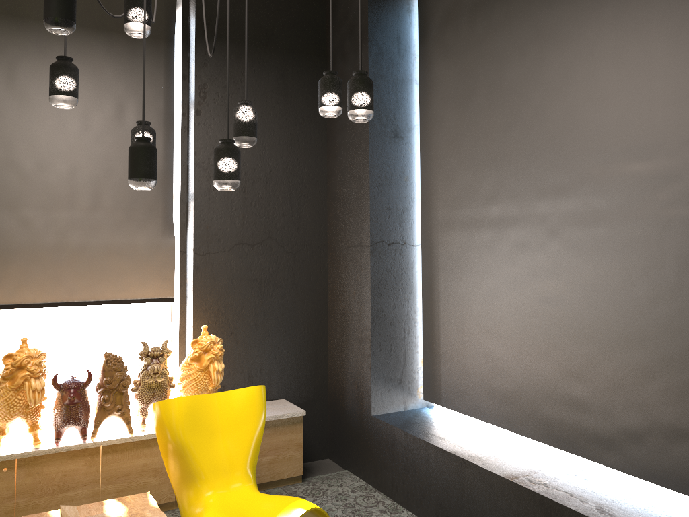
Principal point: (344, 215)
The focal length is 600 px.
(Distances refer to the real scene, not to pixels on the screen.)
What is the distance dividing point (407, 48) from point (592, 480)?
10.3ft

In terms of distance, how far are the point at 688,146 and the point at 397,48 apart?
2.37 meters

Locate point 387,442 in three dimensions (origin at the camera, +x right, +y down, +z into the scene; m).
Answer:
(0.29, 1.55, 4.06)

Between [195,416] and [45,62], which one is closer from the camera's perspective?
[195,416]

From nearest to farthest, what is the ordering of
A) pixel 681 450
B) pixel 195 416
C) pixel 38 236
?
1. pixel 681 450
2. pixel 195 416
3. pixel 38 236

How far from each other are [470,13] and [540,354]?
89.5 inches

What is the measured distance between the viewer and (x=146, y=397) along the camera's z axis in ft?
12.5

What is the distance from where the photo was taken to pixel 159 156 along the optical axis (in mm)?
4520

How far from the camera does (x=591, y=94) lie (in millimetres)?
3170

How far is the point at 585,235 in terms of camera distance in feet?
10.4

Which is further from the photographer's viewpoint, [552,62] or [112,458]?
[112,458]

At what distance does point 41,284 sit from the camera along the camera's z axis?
4089mm

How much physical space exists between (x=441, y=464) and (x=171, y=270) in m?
2.37

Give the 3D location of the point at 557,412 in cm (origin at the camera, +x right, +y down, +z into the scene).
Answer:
(119, 110, 332)

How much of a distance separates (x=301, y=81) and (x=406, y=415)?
2.73 metres

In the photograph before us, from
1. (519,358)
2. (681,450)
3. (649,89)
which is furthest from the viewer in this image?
(519,358)

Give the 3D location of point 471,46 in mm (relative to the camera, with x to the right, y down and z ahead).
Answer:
(860, -1142, 4035)

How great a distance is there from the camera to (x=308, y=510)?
2878 millimetres

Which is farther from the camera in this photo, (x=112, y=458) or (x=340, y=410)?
(x=340, y=410)

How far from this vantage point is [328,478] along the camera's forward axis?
14.4 feet

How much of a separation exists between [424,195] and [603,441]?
2053 mm

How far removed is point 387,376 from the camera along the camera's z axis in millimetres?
4325

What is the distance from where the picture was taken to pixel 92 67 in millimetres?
4327
